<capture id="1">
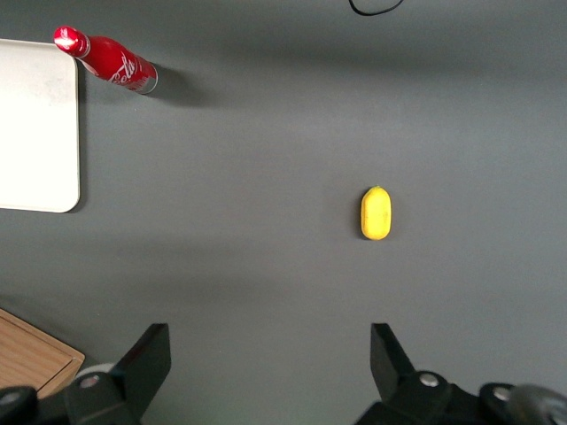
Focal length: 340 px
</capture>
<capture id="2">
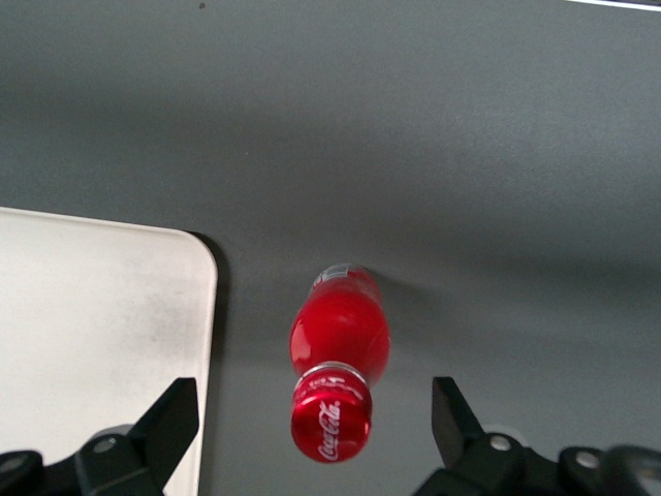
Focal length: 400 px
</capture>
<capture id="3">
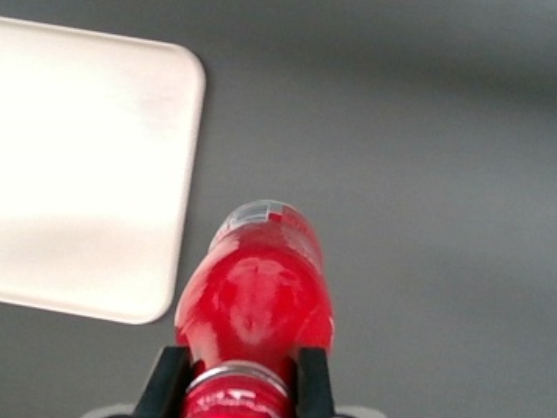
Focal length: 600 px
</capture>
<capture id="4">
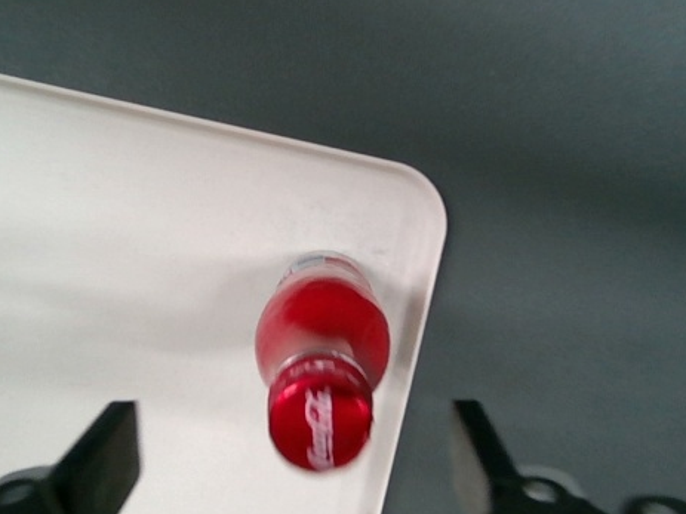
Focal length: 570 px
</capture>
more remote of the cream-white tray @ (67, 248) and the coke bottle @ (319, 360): The cream-white tray
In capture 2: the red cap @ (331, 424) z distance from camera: 12.7 cm
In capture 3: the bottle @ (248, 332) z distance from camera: 15.2 cm
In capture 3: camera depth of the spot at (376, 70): 55.3 cm
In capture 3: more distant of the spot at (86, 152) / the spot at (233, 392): The spot at (86, 152)
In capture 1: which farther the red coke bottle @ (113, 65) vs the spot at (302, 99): The spot at (302, 99)
